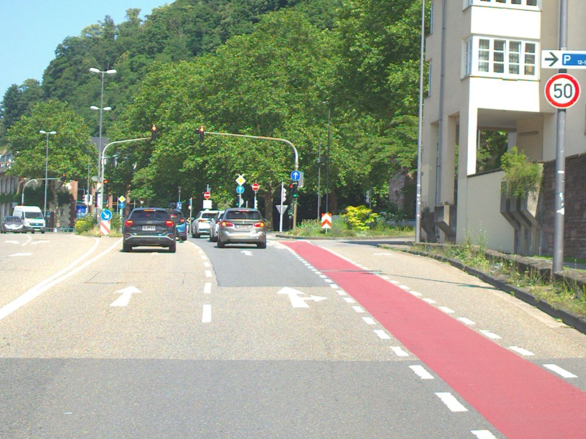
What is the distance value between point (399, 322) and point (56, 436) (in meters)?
9.67

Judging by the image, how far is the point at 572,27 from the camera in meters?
56.6

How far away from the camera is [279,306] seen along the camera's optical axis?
21.5m

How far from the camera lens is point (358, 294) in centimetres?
2469

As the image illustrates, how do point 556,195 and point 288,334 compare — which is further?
point 556,195

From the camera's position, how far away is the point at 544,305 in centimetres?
2206

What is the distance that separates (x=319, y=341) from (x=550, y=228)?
101 ft

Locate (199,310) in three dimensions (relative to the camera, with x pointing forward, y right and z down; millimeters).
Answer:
(20588, -1321, 1281)

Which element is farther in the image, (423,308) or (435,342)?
(423,308)

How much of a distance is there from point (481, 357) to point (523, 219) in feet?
113

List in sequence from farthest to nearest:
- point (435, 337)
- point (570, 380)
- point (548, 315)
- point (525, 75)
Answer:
point (525, 75), point (548, 315), point (435, 337), point (570, 380)

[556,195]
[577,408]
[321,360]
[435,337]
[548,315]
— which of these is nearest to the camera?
[577,408]

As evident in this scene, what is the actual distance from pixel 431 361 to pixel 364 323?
4481 mm

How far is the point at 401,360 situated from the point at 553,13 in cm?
4397

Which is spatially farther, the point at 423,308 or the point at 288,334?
the point at 423,308

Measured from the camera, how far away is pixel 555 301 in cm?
2170

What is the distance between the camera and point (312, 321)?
18.9 meters

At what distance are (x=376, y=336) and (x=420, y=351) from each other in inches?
70.4

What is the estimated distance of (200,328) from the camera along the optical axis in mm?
17767

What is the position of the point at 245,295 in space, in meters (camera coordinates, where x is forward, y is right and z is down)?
(23.90, -0.78, 1.23)

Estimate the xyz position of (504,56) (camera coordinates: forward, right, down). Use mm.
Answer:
(55896, 8084, -6178)

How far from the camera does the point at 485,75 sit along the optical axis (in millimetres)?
55465

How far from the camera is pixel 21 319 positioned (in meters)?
18.9
